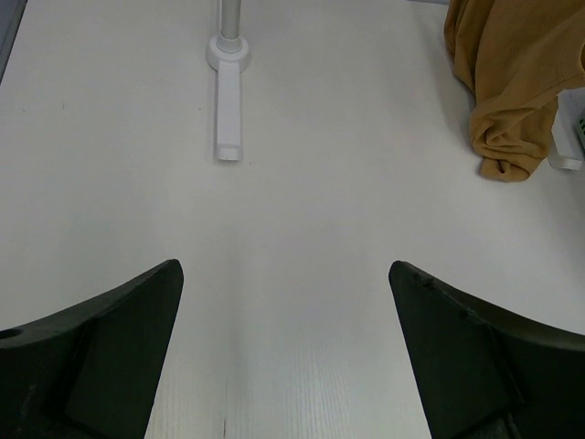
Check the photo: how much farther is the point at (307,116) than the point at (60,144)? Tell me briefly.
77 millimeters.

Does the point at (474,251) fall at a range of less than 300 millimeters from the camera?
no

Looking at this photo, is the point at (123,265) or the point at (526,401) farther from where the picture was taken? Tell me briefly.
The point at (123,265).

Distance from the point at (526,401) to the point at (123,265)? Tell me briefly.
roughly 393 millimeters

